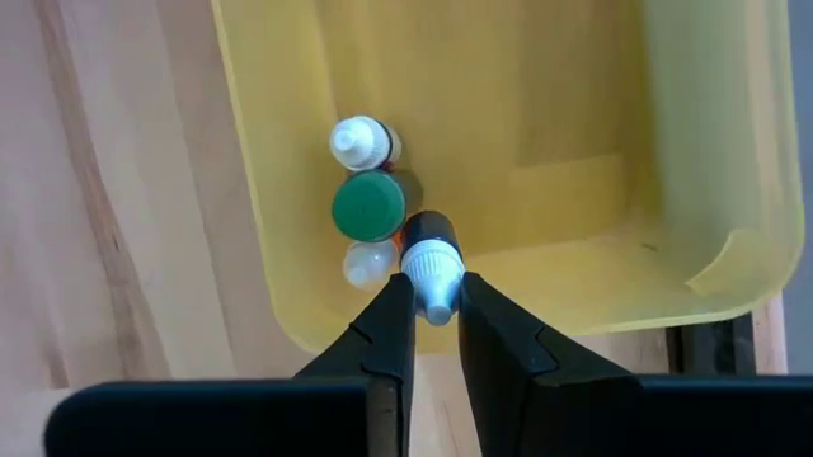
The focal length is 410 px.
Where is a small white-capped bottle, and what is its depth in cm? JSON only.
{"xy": [430, 269], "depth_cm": 10.4}
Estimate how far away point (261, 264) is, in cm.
18.2
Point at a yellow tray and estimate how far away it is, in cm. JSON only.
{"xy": [558, 165], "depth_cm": 16.0}
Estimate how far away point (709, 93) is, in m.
0.11
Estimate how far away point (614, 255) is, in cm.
14.5
